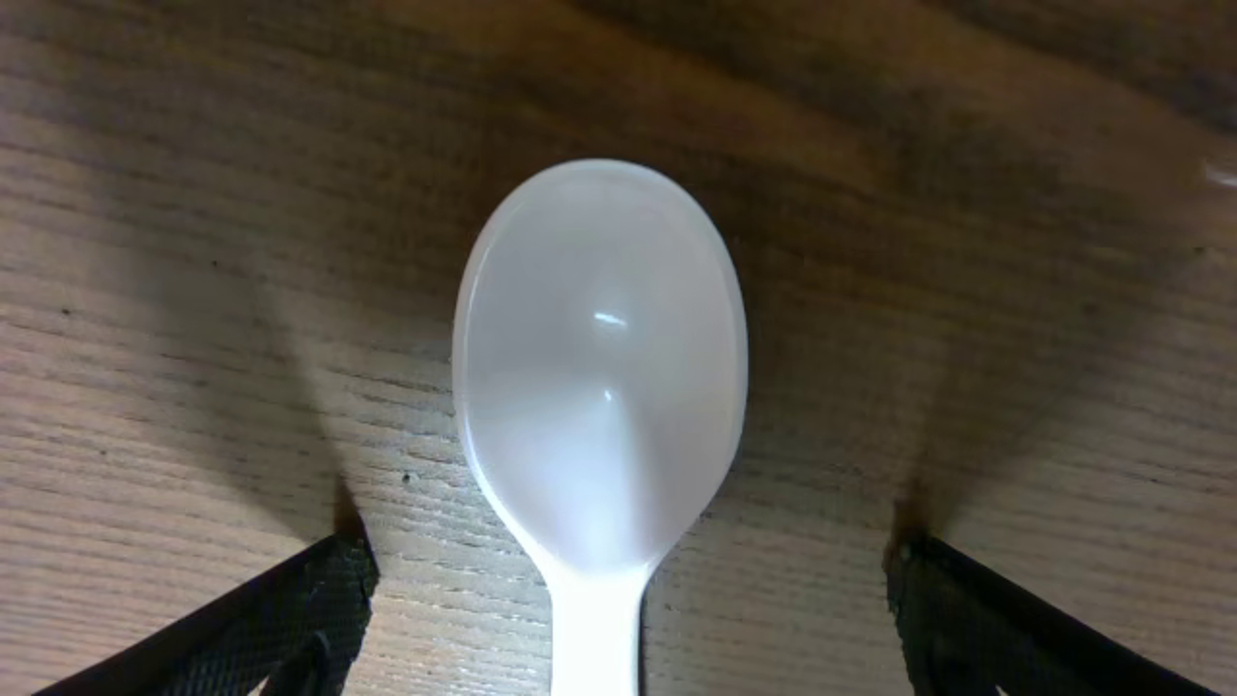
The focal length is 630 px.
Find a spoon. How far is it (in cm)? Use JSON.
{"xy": [600, 350], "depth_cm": 7.1}
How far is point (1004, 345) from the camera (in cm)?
7.6
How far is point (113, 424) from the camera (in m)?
0.083
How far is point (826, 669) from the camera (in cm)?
11.0
